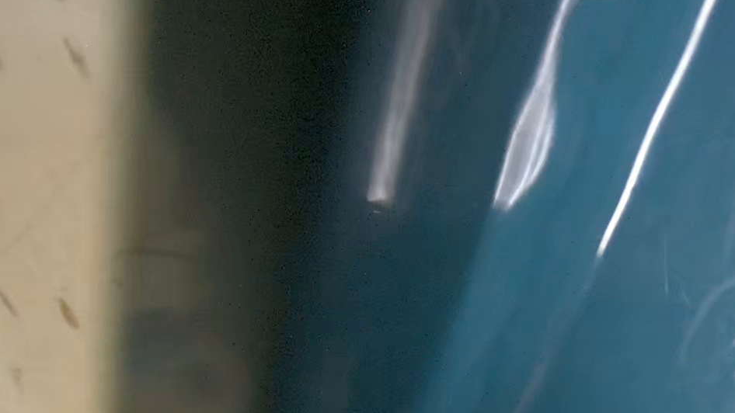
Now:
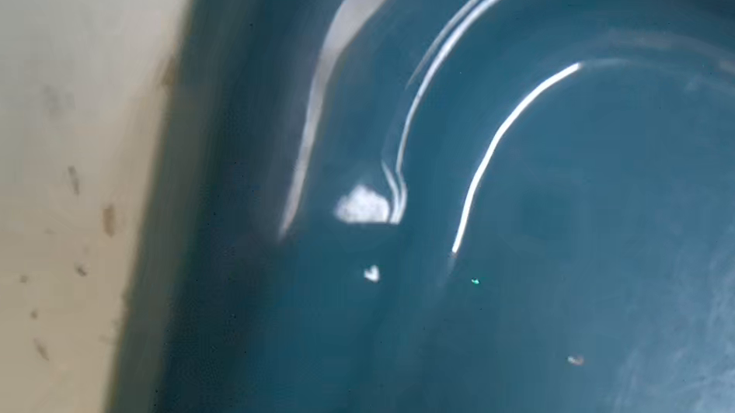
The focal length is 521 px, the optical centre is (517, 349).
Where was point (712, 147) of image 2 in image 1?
out of view
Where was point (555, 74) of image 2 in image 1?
out of view
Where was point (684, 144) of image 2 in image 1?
out of view
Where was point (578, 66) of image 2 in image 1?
out of view
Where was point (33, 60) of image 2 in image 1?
out of view
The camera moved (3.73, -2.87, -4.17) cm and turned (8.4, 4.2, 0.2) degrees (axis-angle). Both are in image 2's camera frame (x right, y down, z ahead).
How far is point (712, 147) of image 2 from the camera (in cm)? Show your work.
In image 1: out of view, so can't triangulate
Depth by eye ≈ 9.7 cm
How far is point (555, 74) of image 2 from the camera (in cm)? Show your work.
In image 1: out of view, so can't triangulate
Depth by eye ≈ 9.2 cm
